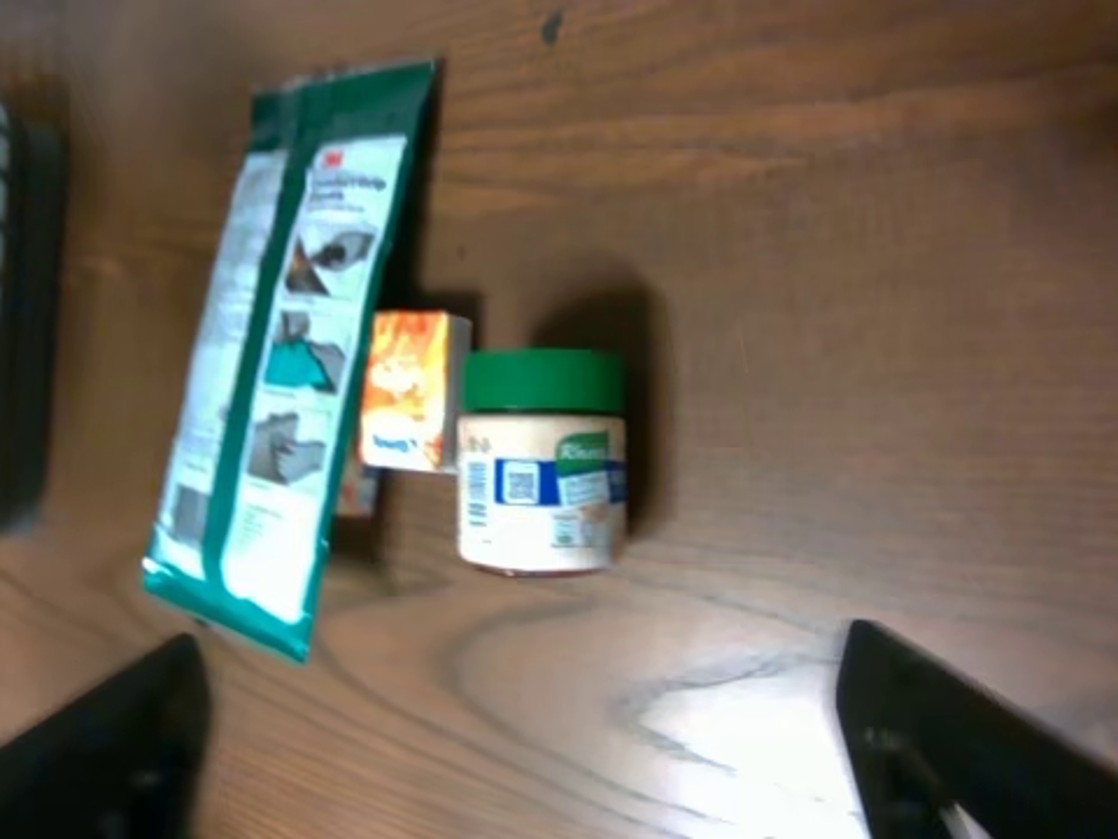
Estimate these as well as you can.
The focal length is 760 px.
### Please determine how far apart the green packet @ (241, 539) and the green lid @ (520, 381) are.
roughly 7.4in

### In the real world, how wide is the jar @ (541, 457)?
roughly 2.5in

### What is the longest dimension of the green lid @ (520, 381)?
roughly 2.4in

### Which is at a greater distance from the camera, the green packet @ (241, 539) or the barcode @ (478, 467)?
the green packet

